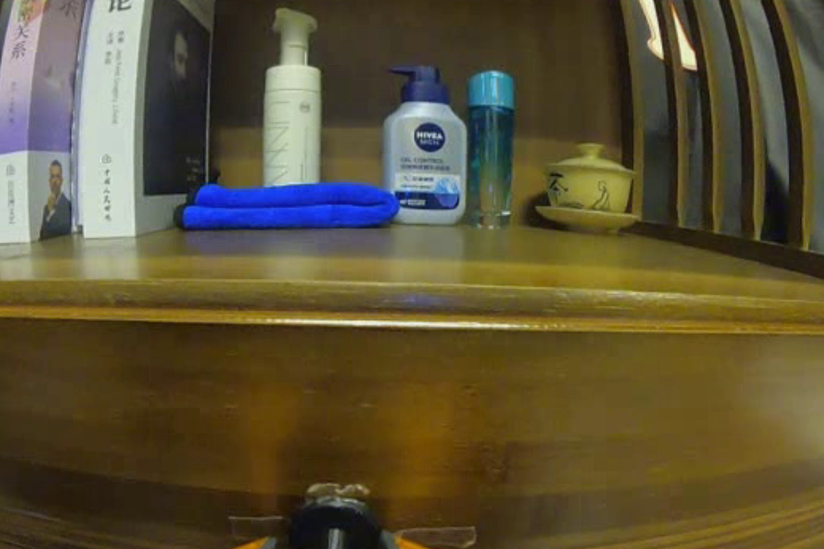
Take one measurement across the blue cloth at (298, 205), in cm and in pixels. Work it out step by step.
Physical span ≈ 13.1 cm
Opposite edges: (184, 207), (395, 204)
Span in pixels = √((395 − 184)² + (207 − 204)²) = 211 px
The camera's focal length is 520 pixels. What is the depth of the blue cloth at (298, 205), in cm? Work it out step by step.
Distance from the camera = focal length × physical span ÷ span in pixels = 520 × 13.1 ÷ 211 = 32.3 cm
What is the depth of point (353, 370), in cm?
13.9
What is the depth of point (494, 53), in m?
0.402
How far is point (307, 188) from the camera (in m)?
0.311
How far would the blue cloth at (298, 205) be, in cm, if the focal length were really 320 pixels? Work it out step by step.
Distance from the camera = focal length × physical span ÷ span in pixels = 320 × 13.1 ÷ 211 = 19.9 cm
